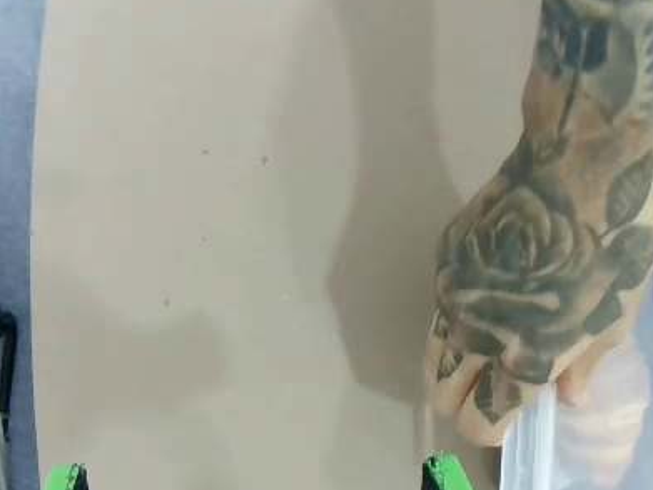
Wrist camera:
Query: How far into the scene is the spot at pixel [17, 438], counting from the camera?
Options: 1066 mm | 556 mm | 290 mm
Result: 1066 mm
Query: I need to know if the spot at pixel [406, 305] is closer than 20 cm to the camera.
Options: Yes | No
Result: No
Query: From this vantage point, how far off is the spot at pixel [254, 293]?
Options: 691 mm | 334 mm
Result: 334 mm
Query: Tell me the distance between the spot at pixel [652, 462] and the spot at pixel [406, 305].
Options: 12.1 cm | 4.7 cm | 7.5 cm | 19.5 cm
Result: 19.5 cm
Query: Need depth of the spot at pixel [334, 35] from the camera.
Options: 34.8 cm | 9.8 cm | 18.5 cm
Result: 34.8 cm
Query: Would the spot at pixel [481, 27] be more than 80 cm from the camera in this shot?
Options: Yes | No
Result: No
